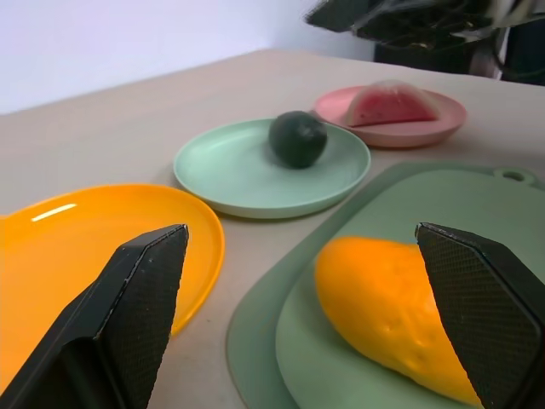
(1) i need the depth for the pink plate at pixel (443, 119)
Solution: 402 millimetres.
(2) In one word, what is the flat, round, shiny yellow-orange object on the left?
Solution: Plate
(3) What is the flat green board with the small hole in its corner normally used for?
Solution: Cutting food on
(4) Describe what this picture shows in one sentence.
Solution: Black gripper fingers are over a table with an orange mango-like fruit on a green board, an empty yellow-orange plate, a dark green avocado-like object on a pale green plate, and a reddish-pink wedge on a pink plate.
